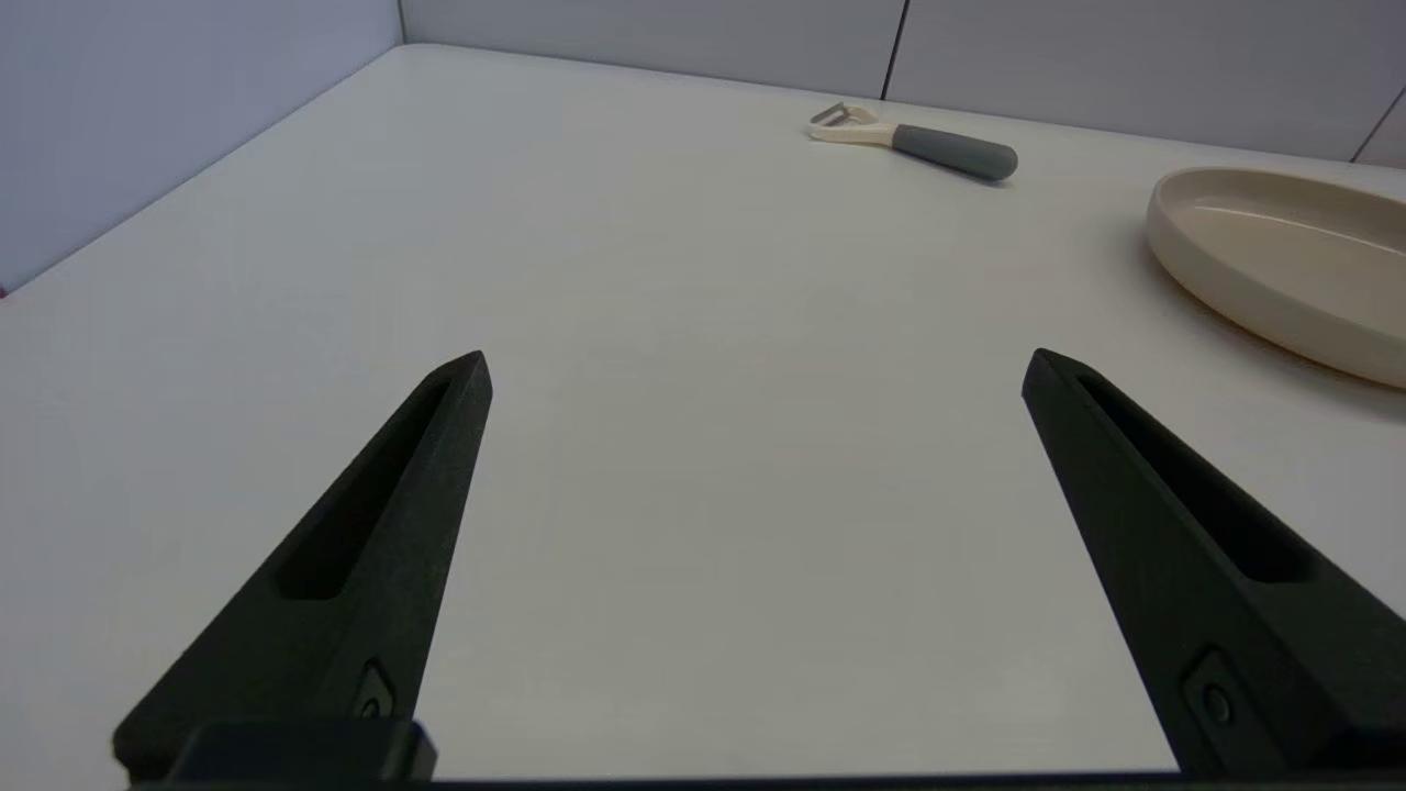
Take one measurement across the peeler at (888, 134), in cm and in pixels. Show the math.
Real size ≈ 15.0 cm
Edges: (814, 116), (1016, 166)
Size in the image = √((1016 - 814)² + (166 - 116)²) = 208 px
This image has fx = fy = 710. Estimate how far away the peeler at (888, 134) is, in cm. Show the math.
Distance from the camera = focal length × real size / size in the image = 710 × 15.0 / 208 = 51.2 cm
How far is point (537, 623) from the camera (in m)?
0.20
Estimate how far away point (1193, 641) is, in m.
0.08
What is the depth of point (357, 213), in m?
0.37
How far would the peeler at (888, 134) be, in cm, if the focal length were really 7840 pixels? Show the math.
Distance from the camera = focal length × real size / size in the image = 7840 × 15.0 / 208 = 565.4 cm
